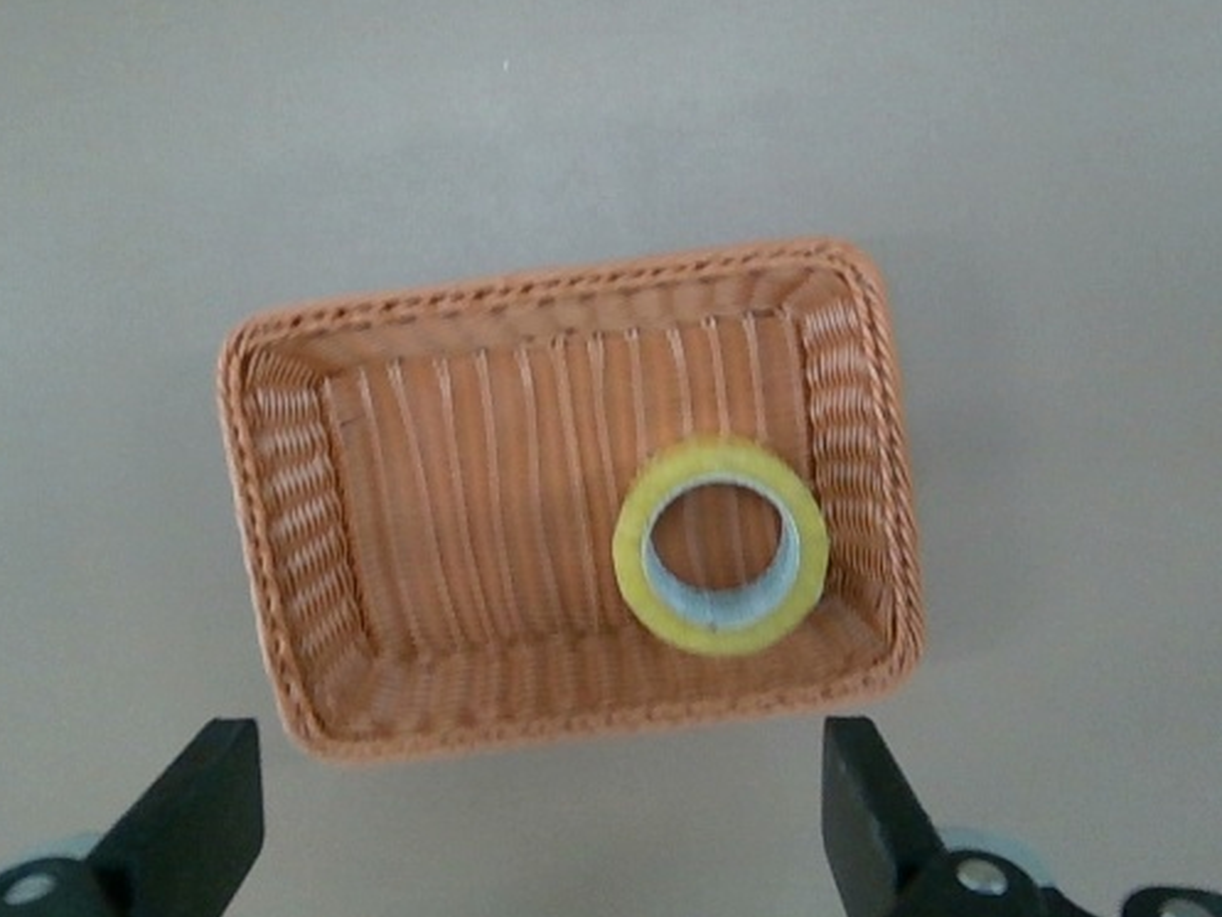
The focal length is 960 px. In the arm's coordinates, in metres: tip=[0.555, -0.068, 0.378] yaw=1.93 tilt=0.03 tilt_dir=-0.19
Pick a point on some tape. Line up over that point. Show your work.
Tape: at (719, 547)
Going straight down, the gripper lands at: (600, 410)
Error right in the image ~ 0.067 m
Error up in the image ~ -0.080 m
Image right, in the arm's axes = (cos(yaw), sin(yaw)) = (cos(1.93), sin(1.93)) = (-0.352, 0.936)
Image up, in the arm's axes = (-sin(yaw), cos(yaw)) = (-0.936, -0.352)
Move = error right * image right + error up * image up = 0.067 * (-0.352, 0.936) + (-0.080) * (-0.936, -0.352) = (0.051, 0.091) m
Goal = tip + move = (0.555, -0.068) + (0.051, 0.091) = (0.606, 0.023) m
Length of the move = sqrt(0.051**2 + 0.091**2) = 0.104 m
Already lined up (within 0.02 m)? 0.104 >= 0.02, so no
